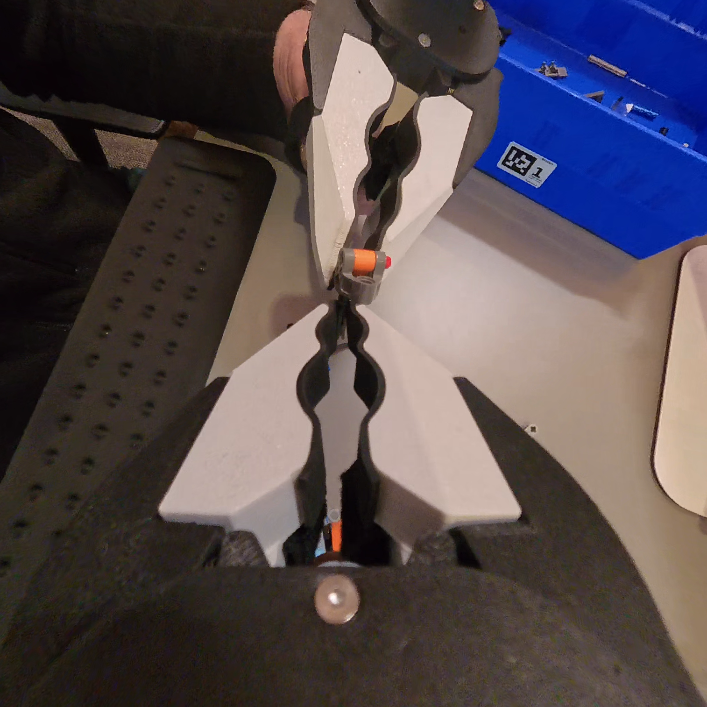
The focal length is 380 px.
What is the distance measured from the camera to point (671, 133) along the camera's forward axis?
365mm

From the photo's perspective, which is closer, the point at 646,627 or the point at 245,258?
the point at 646,627

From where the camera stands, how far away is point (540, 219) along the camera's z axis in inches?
13.16

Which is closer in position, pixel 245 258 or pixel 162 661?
pixel 162 661

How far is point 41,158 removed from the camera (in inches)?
10.26

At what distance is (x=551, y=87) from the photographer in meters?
0.240

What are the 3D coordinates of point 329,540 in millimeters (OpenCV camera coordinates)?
(-17, 122, 252)

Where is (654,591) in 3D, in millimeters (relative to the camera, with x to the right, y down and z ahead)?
(204, 162, 272)

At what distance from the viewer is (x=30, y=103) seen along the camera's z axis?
0.431 m

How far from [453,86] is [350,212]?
0.090m

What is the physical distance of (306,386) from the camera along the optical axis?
9.5cm

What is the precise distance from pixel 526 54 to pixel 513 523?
0.476 metres

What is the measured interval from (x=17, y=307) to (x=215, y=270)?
12.6 cm

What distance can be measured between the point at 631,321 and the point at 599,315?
27 mm

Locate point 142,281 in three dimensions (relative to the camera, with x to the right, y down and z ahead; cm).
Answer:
(-15.6, -5.3, 26.8)

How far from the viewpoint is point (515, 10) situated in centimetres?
38.0

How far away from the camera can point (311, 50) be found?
5.55 inches

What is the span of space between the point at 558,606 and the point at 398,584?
23 millimetres

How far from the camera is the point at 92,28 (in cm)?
23.5

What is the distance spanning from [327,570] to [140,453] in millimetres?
44
